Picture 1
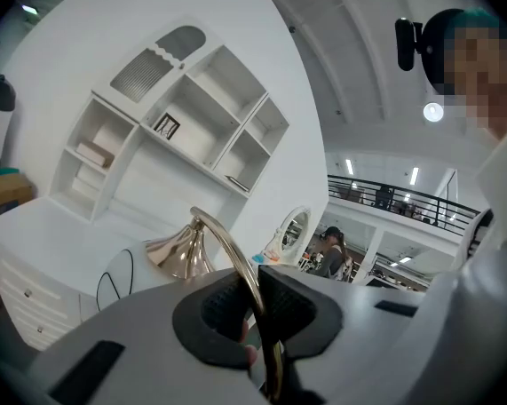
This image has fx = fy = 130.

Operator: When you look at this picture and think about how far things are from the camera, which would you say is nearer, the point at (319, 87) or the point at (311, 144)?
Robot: The point at (311, 144) is closer.
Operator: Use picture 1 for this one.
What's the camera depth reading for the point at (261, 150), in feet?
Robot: Somewhere near 3 ft.
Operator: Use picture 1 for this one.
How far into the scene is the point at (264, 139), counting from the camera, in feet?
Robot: Roughly 3 ft from the viewpoint.
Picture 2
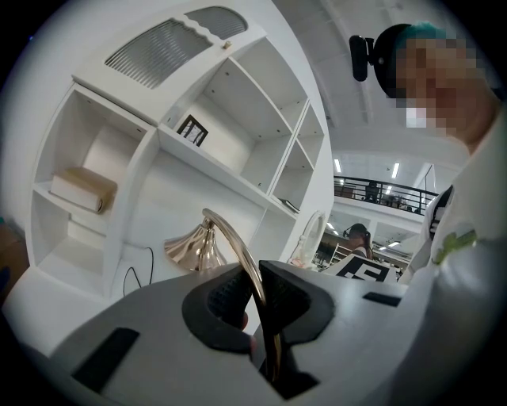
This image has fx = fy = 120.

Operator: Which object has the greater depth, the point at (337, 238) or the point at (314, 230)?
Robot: The point at (337, 238) is further away.
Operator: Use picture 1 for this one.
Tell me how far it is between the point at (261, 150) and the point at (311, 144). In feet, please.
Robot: Somewhere around 3 ft.
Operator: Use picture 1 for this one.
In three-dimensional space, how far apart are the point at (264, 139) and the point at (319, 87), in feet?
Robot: Approximately 14 ft.
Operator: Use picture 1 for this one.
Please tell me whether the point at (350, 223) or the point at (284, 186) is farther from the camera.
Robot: It's the point at (350, 223).
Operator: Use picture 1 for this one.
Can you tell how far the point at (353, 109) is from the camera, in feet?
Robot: Somewhere near 10 ft.
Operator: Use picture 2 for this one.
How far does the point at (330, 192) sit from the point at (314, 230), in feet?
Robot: Roughly 2 ft.
